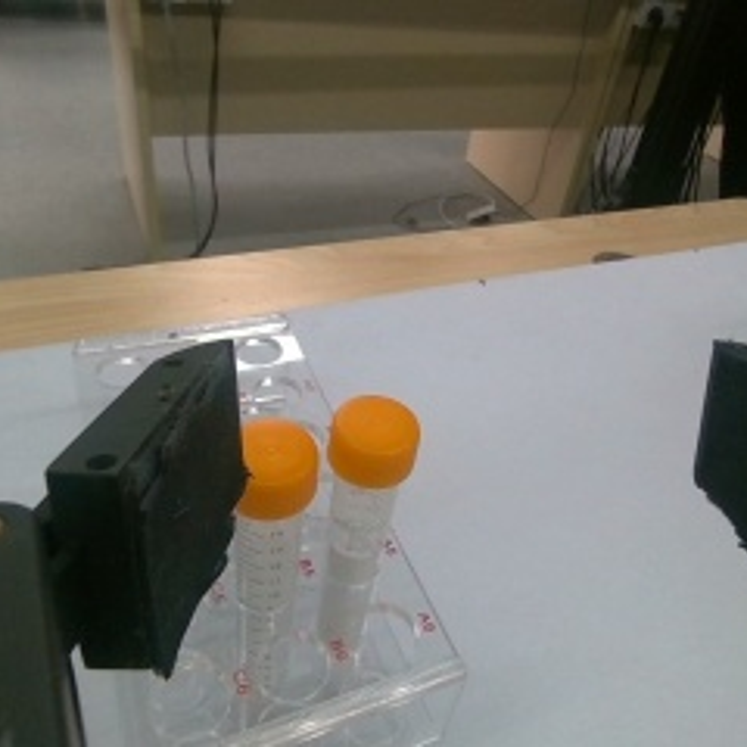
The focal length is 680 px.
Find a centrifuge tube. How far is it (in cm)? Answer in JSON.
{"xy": [278, 446], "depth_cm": 14.7}
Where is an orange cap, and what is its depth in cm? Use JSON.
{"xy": [375, 427], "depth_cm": 15.6}
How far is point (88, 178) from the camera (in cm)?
197.8
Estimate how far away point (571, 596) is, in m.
0.269
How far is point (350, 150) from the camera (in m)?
2.375
